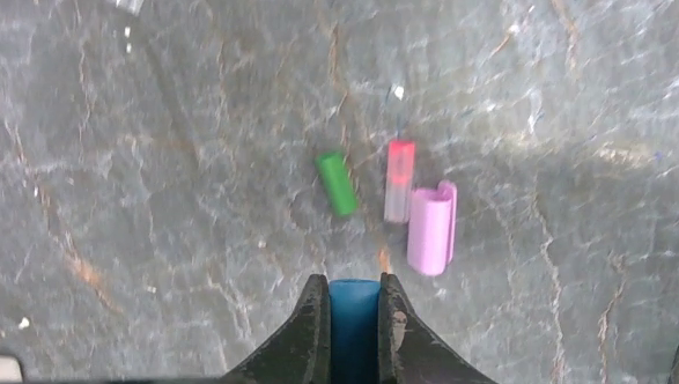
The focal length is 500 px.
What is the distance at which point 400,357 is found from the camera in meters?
0.083

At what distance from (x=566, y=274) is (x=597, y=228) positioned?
1.14 inches

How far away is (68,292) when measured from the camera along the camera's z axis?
29.1 cm

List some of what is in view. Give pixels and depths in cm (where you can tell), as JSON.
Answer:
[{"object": "lilac cap", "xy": [430, 228], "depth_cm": 23.6}, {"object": "red cap", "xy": [399, 179], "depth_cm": 24.4}, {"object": "green cap", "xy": [337, 184], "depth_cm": 24.8}, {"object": "blue pen cap", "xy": [354, 337]}]

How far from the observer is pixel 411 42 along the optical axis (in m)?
0.233

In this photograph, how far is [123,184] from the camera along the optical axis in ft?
0.880

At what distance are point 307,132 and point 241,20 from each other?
59 millimetres

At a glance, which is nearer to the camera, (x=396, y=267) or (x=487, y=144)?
(x=487, y=144)

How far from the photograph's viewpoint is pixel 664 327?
25.8 cm

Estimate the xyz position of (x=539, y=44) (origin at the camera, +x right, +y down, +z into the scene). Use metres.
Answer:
(0.091, -0.067, 0.227)

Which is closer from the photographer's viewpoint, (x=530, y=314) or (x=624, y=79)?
(x=624, y=79)

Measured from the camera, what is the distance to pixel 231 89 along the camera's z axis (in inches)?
9.77

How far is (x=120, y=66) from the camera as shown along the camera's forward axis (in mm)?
251

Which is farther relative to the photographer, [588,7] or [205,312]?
[205,312]

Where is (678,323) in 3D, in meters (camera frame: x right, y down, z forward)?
(0.184, 0.071, 0.256)

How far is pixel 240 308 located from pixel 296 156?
94 mm

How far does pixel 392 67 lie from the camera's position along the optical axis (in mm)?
237

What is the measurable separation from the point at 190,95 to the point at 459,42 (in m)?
0.131
